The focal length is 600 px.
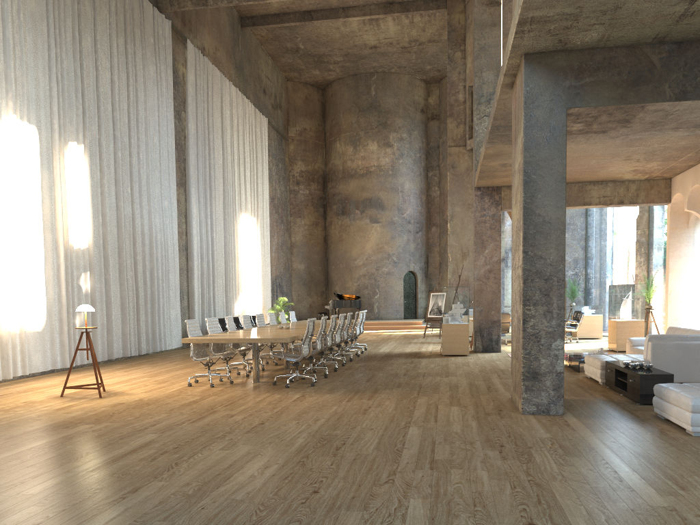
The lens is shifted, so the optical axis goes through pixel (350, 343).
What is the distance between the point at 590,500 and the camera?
3799mm

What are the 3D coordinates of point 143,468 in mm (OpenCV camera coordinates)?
(-1607, 974, 4684)

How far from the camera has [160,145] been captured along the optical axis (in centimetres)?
1522

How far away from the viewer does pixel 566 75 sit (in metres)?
6.29

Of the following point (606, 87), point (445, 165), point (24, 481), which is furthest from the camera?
point (445, 165)

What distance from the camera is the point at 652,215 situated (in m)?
24.2

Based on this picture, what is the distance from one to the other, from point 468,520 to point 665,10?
4973mm

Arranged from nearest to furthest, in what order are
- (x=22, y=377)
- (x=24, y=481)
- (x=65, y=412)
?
(x=24, y=481) < (x=65, y=412) < (x=22, y=377)

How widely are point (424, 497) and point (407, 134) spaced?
26222 millimetres

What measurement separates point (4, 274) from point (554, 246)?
27.9 feet

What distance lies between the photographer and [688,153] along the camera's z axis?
35.8 feet

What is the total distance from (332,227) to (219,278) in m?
10.9

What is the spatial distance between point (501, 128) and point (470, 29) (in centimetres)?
1307

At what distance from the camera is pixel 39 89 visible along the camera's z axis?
1075 cm

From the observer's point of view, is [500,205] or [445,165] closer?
[500,205]

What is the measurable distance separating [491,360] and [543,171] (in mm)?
6406

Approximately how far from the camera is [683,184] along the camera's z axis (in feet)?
41.4

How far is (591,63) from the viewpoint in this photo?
6242 mm

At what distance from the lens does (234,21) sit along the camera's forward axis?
21.2m

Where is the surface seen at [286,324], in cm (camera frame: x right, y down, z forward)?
(-143, -44, 1361)

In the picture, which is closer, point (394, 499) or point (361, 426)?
point (394, 499)

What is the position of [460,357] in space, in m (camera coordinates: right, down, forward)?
(2.42, 0.29, 13.18)

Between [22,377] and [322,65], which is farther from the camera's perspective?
[322,65]
